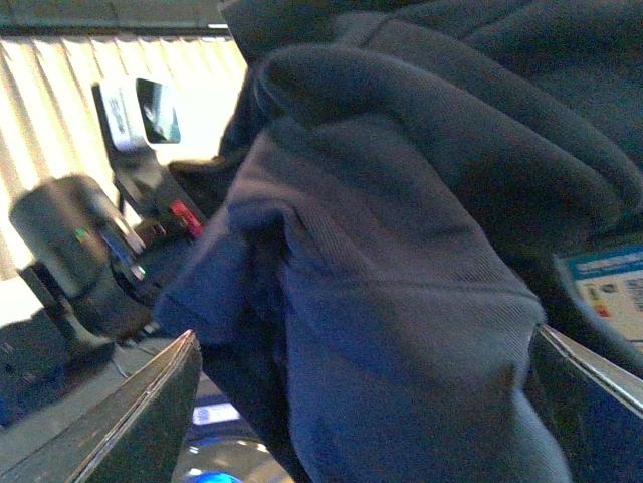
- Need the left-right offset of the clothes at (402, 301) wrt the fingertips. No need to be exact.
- Right by 12 mm
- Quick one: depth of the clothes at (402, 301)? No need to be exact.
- 99 mm
